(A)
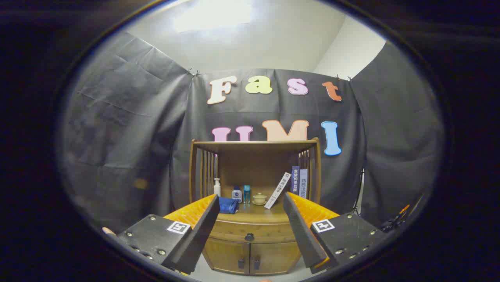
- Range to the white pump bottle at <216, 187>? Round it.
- Around 72 cm
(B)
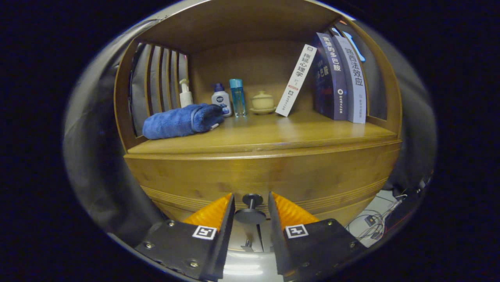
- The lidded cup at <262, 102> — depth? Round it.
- Around 35 cm
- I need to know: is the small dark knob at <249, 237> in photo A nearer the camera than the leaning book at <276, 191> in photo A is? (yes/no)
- Yes
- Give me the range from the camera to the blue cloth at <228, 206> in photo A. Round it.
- Around 53 cm
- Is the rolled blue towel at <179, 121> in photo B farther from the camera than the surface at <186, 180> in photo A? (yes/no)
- No
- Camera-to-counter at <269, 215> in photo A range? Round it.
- Around 52 cm
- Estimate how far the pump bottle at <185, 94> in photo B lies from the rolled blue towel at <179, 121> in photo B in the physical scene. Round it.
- Around 24 cm
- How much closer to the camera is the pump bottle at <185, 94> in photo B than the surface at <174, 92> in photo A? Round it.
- 50 cm
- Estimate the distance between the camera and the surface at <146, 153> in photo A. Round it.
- Around 59 cm
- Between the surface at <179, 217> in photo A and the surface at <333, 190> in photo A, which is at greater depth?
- The surface at <333, 190> in photo A
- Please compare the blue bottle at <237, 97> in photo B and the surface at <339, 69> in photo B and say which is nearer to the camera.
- The surface at <339, 69> in photo B
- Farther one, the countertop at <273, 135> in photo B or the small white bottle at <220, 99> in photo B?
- The small white bottle
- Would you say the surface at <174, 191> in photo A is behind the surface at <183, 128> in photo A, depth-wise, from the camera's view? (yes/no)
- No
